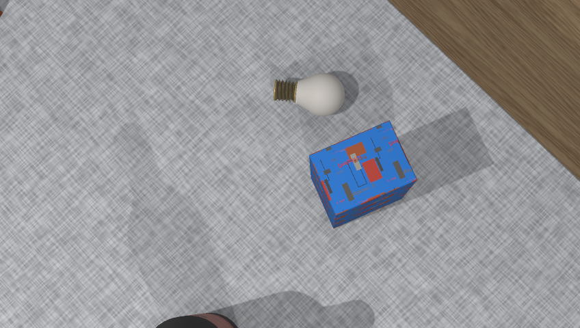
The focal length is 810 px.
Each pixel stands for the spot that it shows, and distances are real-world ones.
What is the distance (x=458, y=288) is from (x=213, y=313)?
27.9 cm

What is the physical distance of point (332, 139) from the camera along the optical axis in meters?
0.96

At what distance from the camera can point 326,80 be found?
924 millimetres

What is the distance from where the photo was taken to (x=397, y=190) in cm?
82.0

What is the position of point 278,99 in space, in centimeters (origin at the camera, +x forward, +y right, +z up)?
(94.2, -1.4, 7.5)

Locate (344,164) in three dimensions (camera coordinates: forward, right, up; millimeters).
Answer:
(797, 53, 0)

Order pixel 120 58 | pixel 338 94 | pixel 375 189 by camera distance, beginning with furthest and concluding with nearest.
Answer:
pixel 120 58 > pixel 338 94 > pixel 375 189

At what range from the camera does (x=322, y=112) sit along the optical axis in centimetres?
93.1

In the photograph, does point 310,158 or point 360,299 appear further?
point 360,299

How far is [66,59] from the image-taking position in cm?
98.9

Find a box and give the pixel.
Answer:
[361, 173]

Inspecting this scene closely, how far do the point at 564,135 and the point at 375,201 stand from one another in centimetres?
93.5

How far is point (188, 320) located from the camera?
741 millimetres

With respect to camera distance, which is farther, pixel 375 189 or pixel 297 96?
pixel 297 96

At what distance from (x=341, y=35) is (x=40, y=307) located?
477 millimetres

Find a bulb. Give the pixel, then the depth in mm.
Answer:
(313,93), 922 mm

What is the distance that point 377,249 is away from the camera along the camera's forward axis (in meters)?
0.94

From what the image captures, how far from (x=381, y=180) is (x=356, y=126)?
18.0 centimetres

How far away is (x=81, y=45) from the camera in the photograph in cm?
99.1
